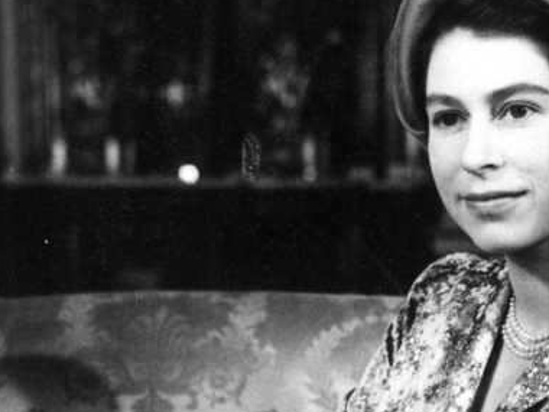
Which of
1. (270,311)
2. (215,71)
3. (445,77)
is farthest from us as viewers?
(215,71)

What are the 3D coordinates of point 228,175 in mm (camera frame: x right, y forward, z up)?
(-167, 4251, 111)

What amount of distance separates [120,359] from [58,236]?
2.45 meters

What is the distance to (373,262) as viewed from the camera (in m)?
3.86

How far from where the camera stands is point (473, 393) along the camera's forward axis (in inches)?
55.0

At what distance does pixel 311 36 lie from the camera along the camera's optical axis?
4297 mm

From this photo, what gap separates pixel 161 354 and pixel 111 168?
241cm

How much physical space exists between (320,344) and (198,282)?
6.25ft

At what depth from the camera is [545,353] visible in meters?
1.33

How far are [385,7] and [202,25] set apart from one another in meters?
0.77

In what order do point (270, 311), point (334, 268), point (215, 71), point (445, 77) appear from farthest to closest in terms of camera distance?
point (215, 71)
point (334, 268)
point (270, 311)
point (445, 77)

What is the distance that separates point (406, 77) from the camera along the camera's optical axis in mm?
1423

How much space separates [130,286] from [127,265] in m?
0.13

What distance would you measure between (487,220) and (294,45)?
10.1ft

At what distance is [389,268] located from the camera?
379 cm

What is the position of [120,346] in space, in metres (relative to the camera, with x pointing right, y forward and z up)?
(-0.28, 2.12, -0.26)

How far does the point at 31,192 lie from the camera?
4551 mm

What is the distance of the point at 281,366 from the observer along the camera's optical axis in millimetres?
2016

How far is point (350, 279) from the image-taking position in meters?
3.57

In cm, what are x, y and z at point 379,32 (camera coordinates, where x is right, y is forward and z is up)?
(38, 414, 62)

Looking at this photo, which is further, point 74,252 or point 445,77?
point 74,252

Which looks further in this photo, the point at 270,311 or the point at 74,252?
the point at 74,252

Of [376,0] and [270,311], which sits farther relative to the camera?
[376,0]
